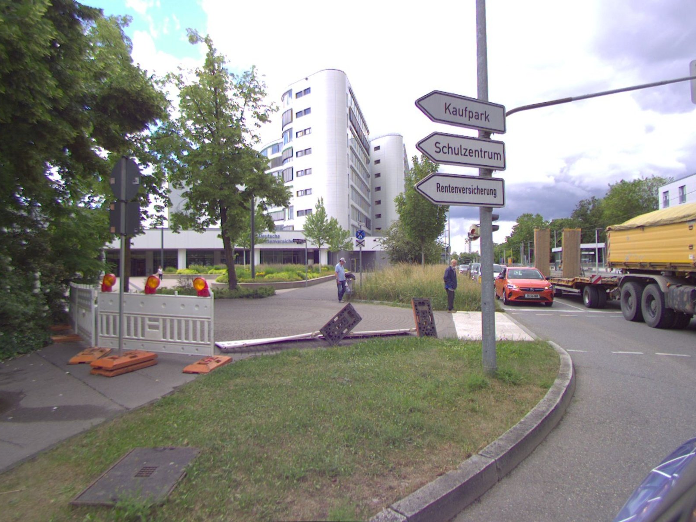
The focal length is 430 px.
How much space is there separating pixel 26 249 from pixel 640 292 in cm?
1558

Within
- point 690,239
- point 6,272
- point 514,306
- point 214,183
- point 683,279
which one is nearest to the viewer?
point 6,272

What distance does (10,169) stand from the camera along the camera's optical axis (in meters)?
9.55

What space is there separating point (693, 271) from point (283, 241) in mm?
52135

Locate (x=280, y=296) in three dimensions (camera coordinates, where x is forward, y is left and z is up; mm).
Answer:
(19416, 3066, -1538)

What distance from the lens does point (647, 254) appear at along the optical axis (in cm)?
1176

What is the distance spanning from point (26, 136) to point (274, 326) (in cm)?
610

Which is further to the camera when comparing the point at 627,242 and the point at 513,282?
the point at 513,282

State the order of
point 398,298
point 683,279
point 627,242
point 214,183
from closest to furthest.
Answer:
point 683,279 < point 627,242 < point 398,298 < point 214,183

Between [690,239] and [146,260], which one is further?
[146,260]

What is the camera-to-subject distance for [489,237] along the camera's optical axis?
449 inches

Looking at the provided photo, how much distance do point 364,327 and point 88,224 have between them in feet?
49.6

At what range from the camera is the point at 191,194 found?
21.1 m

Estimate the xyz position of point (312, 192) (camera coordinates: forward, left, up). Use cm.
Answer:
(7053, 586, 1076)

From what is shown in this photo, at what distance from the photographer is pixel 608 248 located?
14.2m

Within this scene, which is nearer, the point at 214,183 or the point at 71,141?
the point at 71,141

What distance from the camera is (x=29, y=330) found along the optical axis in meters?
7.48

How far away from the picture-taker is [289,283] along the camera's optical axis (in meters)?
26.1

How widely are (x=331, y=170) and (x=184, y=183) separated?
158 ft

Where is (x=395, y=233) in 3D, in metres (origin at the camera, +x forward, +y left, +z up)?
(43.23, -4.65, 2.63)

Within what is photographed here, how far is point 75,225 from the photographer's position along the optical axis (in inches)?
399

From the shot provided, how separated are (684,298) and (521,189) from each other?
294 inches

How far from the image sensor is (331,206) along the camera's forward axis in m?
68.7
